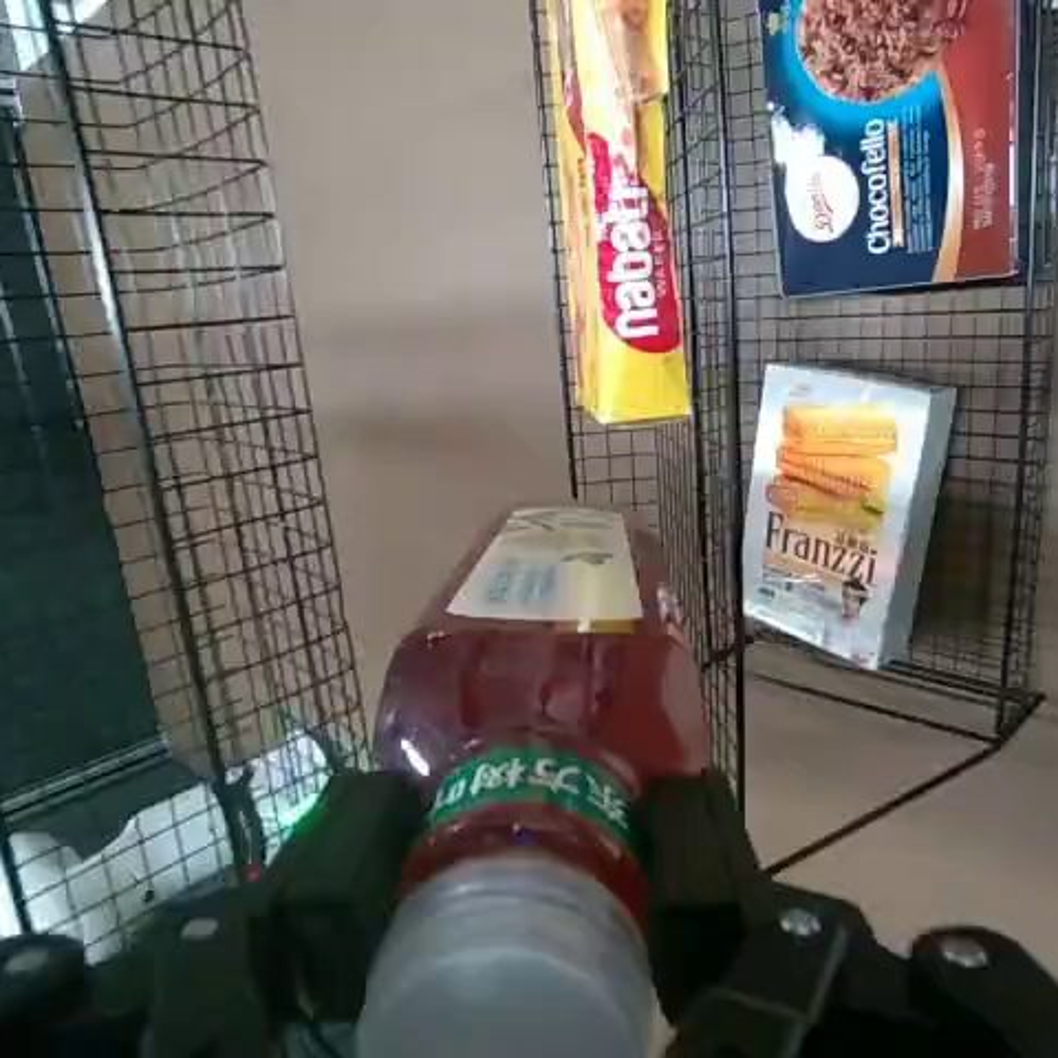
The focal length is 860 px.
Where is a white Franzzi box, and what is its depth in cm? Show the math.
Location: (847, 510)
Opposite edges: (819, 648), (861, 374)
Size in the image = √((861 - 819)² + (648 - 374)²) = 277 px
True size ≈ 15.8 cm
Depth = focal length · true size / size in the image = 860 · 15.8 / 277 = 49.1 cm
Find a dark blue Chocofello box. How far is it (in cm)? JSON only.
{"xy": [898, 144], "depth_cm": 38.9}
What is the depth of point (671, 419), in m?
0.339
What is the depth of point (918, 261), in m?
0.400
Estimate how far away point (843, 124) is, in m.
0.405
